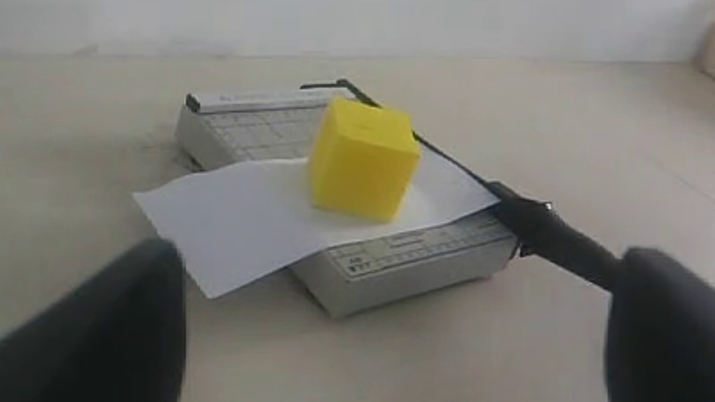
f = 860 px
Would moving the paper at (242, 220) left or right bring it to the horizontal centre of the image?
right
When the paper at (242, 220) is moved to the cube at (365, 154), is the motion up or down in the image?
up
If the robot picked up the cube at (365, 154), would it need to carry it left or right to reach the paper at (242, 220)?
left
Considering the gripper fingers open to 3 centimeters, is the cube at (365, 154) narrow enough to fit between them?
No.
